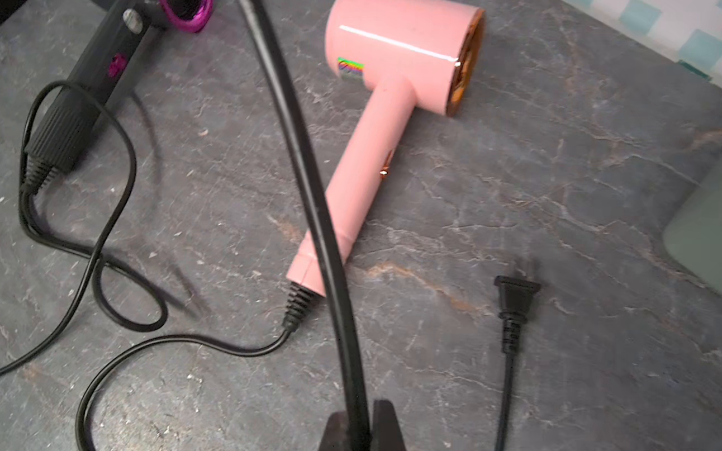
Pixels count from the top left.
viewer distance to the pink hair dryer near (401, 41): 11 inches.
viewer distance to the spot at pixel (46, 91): 13 inches.
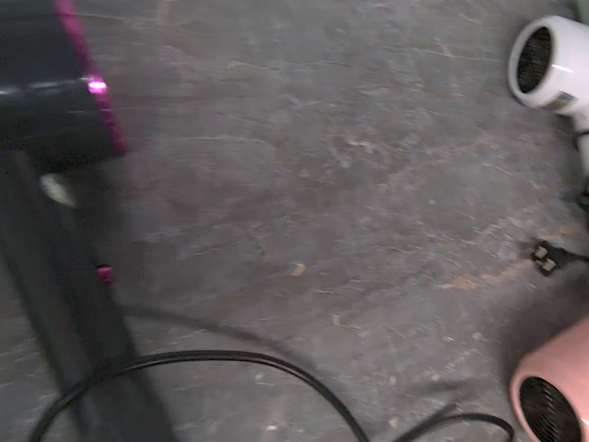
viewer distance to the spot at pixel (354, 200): 11 inches.
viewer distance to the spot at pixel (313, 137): 12 inches.
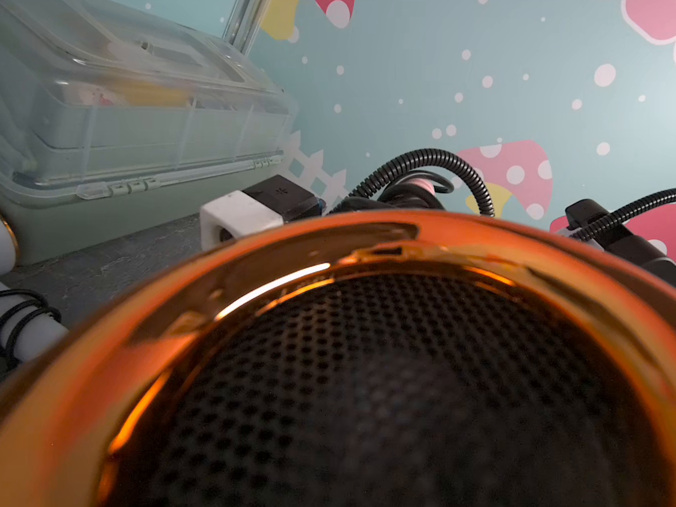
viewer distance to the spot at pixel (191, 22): 24 inches.
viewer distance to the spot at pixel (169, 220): 22 inches.
